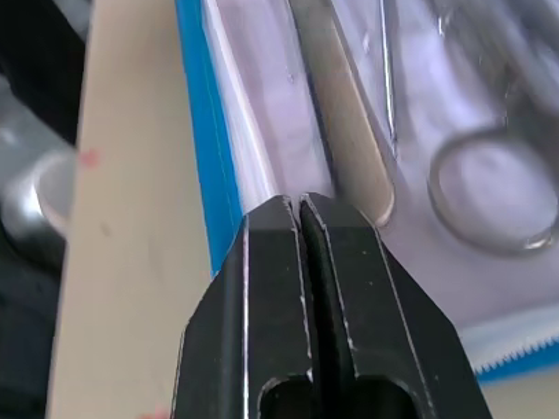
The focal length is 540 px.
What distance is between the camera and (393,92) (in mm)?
117

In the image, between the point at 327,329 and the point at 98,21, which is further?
the point at 98,21

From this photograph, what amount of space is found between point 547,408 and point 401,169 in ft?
0.158

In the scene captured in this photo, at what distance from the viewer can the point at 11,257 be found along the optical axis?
1.051ft

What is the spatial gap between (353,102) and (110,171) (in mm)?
84

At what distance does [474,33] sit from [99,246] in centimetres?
11.1

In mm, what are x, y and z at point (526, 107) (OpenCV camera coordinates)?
(48, -20, 107)

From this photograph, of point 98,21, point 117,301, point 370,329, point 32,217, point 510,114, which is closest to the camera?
point 370,329

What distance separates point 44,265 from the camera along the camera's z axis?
33.0 cm

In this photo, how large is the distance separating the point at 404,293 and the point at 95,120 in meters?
0.145

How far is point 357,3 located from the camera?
0.428 feet

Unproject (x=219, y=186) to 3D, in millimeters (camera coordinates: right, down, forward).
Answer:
(-13, -5, 117)

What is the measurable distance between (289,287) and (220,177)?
5.5 centimetres

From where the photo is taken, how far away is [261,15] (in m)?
0.132

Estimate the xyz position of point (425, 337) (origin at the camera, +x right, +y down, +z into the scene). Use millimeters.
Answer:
(16, 14, 63)

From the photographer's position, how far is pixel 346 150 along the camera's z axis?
0.363 ft

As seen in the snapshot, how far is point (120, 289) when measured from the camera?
139 mm

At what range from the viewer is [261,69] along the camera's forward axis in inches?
4.87

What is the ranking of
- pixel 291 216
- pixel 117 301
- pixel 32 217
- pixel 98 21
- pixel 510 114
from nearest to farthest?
pixel 291 216
pixel 510 114
pixel 117 301
pixel 98 21
pixel 32 217

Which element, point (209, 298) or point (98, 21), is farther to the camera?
point (98, 21)

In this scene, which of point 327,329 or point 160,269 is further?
point 160,269

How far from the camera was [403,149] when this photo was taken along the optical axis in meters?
0.111

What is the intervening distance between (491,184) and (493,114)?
0.053ft
